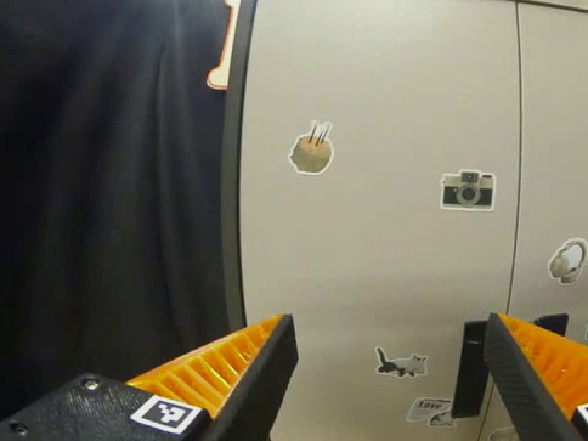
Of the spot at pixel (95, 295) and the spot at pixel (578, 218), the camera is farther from the spot at pixel (95, 295).
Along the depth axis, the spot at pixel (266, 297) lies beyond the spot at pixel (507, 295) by 51 mm.
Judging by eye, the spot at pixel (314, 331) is 355 mm from the camera.
